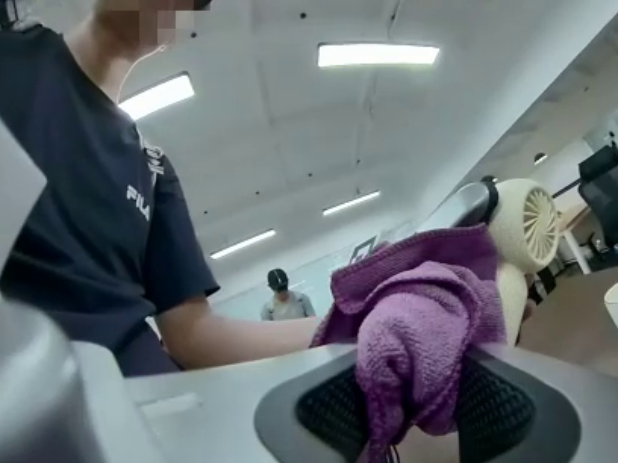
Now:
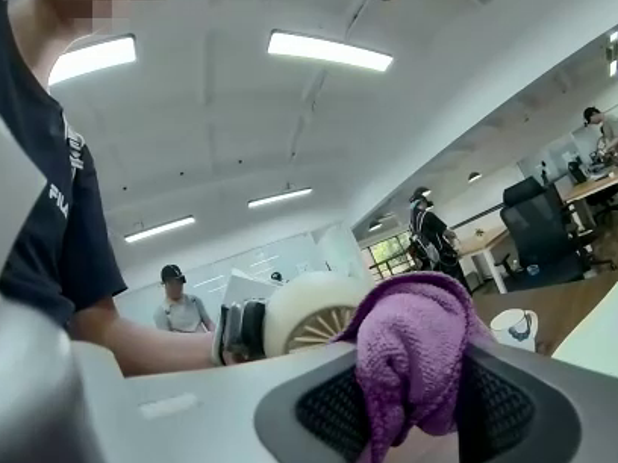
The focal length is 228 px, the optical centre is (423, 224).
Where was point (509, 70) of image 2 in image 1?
[560, 38]
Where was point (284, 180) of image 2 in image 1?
[353, 187]
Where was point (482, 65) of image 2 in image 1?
[530, 39]
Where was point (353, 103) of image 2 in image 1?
[407, 102]
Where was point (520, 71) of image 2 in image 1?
[571, 38]
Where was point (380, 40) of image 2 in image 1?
[423, 33]
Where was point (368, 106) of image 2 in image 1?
[422, 103]
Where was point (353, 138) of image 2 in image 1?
[412, 137]
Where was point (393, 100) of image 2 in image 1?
[445, 92]
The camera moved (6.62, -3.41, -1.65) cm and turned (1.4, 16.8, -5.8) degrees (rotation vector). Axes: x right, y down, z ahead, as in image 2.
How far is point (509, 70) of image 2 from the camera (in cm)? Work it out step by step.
In image 1: (560, 38)
Lens distortion: too large to triangulate
Estimated depth: about 239.8 cm
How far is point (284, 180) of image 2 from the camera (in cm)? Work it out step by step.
In image 1: (353, 187)
Lens distortion: too large to triangulate
Estimated depth: about 480.2 cm
